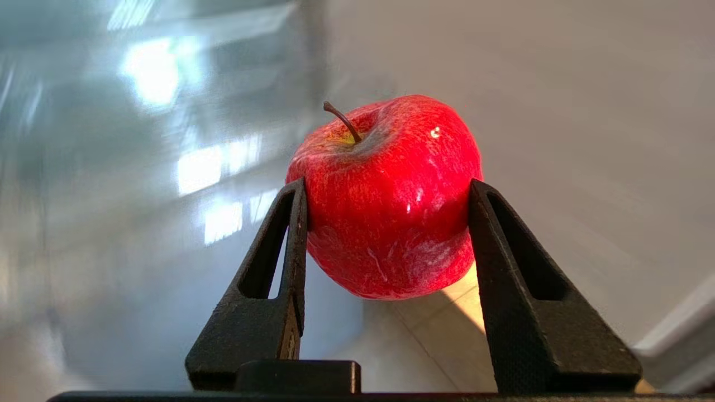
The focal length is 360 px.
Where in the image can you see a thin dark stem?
(346, 121)

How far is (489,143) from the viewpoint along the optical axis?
38.1 cm

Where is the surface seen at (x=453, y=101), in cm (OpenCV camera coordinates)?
(10.5, -11.2, 39.7)

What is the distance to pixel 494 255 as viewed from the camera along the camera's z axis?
88 millimetres

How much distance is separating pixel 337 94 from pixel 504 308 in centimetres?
52.7

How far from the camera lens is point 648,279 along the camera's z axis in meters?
0.302

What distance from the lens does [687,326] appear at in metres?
0.293

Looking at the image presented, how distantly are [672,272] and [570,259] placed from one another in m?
0.081

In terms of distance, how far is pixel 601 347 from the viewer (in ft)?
0.206

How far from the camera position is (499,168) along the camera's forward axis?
1.260ft

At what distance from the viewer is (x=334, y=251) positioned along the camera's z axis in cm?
11.3

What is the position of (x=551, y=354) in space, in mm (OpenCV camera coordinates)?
(33, 26, 62)

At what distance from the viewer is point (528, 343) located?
0.069 metres
